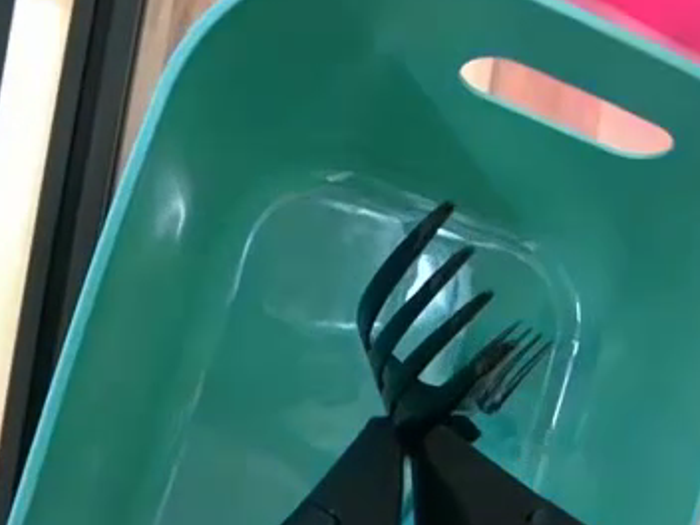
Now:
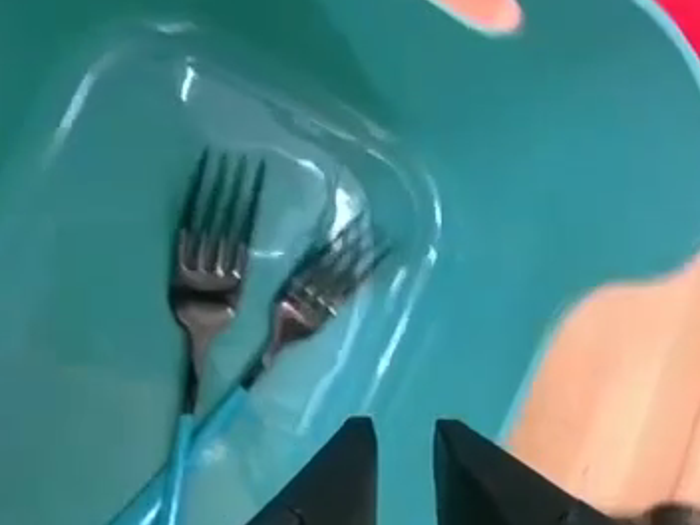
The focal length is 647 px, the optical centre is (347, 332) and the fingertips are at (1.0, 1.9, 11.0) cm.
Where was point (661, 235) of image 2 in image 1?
out of view
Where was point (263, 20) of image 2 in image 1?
[417, 159]
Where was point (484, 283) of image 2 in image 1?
[641, 373]
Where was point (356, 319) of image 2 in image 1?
[519, 408]
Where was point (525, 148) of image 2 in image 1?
[678, 252]
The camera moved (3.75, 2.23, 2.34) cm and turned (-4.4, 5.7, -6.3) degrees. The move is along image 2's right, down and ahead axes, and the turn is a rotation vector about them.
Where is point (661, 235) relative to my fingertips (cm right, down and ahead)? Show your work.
Same point in image 1: out of view, so can't triangulate
Depth by eye ≈ 16.4 cm
Right of the camera = (x − centre x) × depth / focal length = (661 − 347) × 16.4 / 647 = 8.0 cm
Down from the camera = (y − centre y) × depth / focal length = (235 − 332) × 16.4 / 647 = -2.5 cm
Offset = (right, down, depth) − fingertips = (8.0, -2.5, 16.4) − (1.0, 1.9, 11.0) = (7.0, -4.4, 5.4) cm
Between the fingers? no
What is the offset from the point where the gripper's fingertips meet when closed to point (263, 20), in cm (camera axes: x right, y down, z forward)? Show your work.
Same point in image 1: (417, 159)
Lens distortion: small
Corrected for the turn = (417, 159) rotated by (4.4, -5.7, 6.3) degrees = (375, 112)
Parallax in x = 375 − 263 = 112 px
Pixels from centre = 375 − 347 = 28 px
Depth = (focal length × move right − pixels from centre × move ahead) / parallax = (647 × 3.75 − 28 × 2.34) / 112 = (2426.25 − 65.52) / 112 = 2360.73 / 112 = 21.1 cm
Right of the camera = (x − centre x) × depth / focal length = (263 − 347) × 21.1 / 647 = -2.7 cm
Down from the camera = (y − centre y) × depth / focal length = (20 − 332) × 21.1 / 647 = -10.2 cm
Offset = (right, down, depth) − fingertips = (-2.7, -10.2, 21.1) − (1.0, 1.9, 11.0) = (-3.7, -12.1, 10.1) cm
Between the fingers? no
